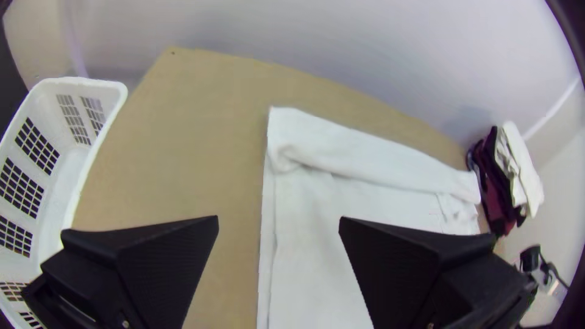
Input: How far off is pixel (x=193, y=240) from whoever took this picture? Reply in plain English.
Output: Measured from the camera, pixel (x=193, y=240) is 7.8 centimeters away.
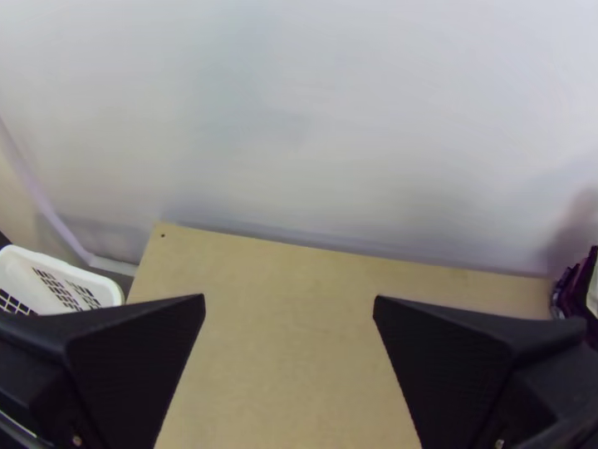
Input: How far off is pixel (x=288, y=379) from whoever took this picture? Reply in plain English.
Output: Measured from the camera, pixel (x=288, y=379) is 37.0 centimeters away.
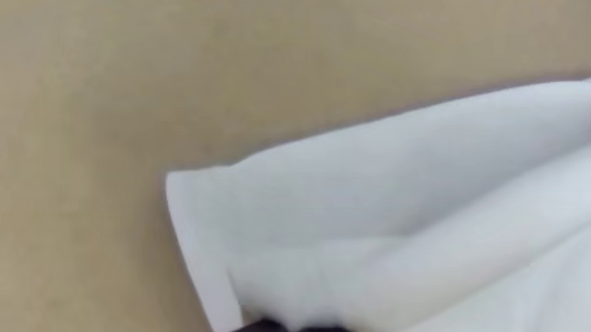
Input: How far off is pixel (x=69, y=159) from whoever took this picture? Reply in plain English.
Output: Measured from the camera, pixel (x=69, y=159) is 20.7 centimeters away.
